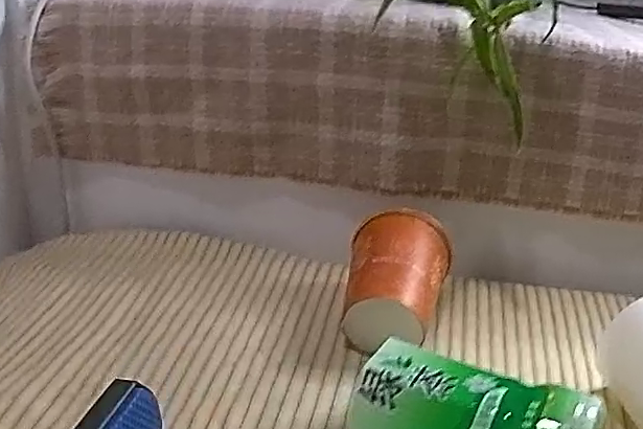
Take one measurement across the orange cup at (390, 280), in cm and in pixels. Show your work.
Physical span ≈ 6.1 cm
Endpoints: (348, 275), (441, 288)
Apparent span = sqrt((441 - 348)^2 + (288 - 275)^2) = 94 px
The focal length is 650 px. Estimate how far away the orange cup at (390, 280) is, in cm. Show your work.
Distance from the camera = focal length * physical span / apparent span = 650 * 6.1 / 94 = 42.2 cm
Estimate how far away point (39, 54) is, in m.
0.45
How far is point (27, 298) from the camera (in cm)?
40.3
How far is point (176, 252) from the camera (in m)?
0.49
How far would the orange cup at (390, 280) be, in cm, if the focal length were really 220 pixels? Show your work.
Distance from the camera = focal length * physical span / apparent span = 220 * 6.1 / 94 = 14.3 cm
